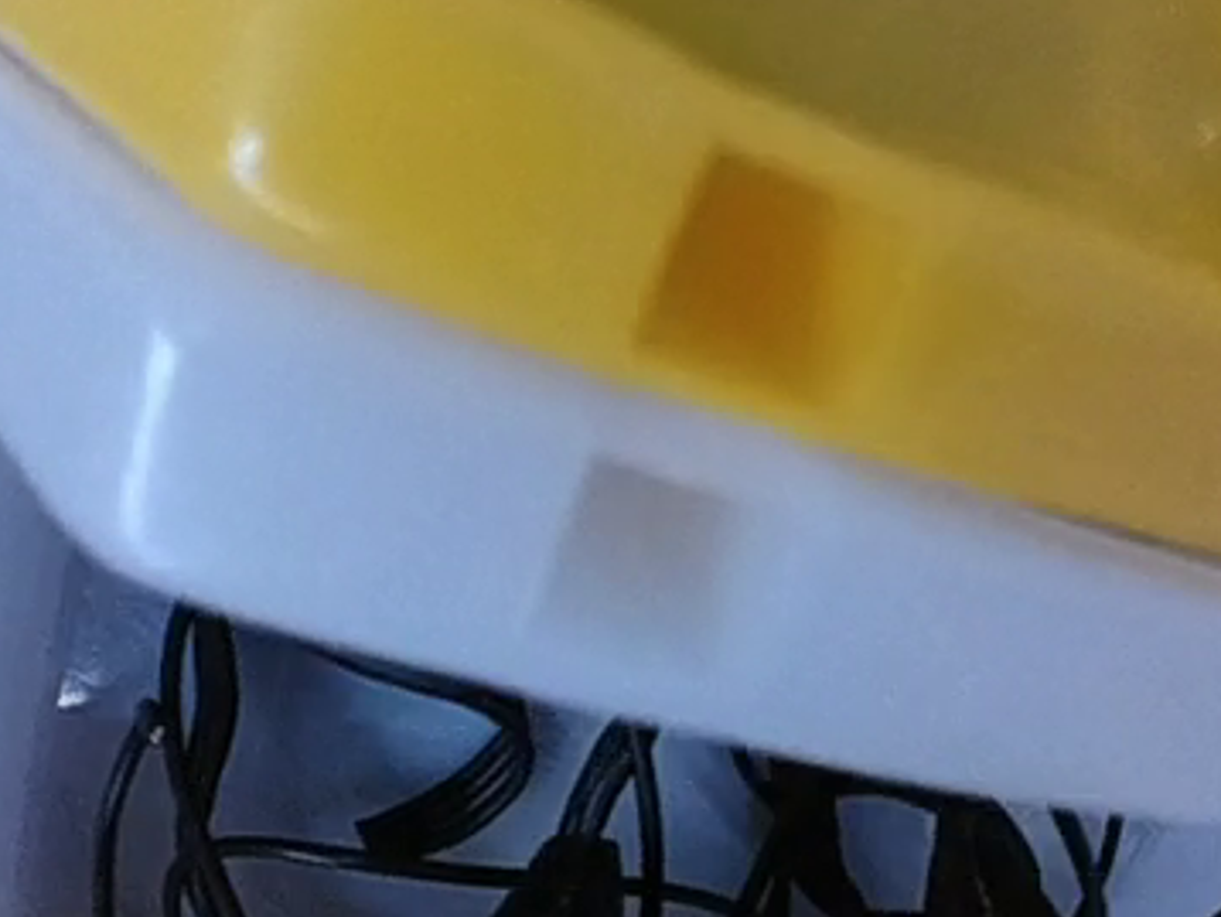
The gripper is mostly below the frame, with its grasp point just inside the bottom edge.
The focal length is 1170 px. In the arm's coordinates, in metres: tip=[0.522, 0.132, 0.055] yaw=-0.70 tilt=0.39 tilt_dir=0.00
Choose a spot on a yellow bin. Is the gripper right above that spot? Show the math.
Yellow bin: pixel (1178, 8)
Going straight down, the gripper lands at: (687, 708)
Gap right in the image ~ 0.057 m
Gap up in the image ~ 0.075 m
Image right, in the arm's axes = (cos(yaw), sin(yaw)) = (cos(-0.70), sin(-0.70)) = (0.765, -0.644)
Image up, in the arm's axes = (-sin(yaw), cos(yaw)) = (0.644, 0.765)
Move = gap right * image right + gap up * image up = 0.057 * (0.765, -0.644) + 0.075 * (0.644, 0.765) = (0.092, 0.021) m
New position = tip + move = (0.522, 0.132) + (0.092, 0.021) = (0.614, 0.153) m
Distance to move = sqrt(0.092**2 + 0.021**2) = 0.094 m
Lined up (within 0.02 m)? 0.094 >= 0.02, so no
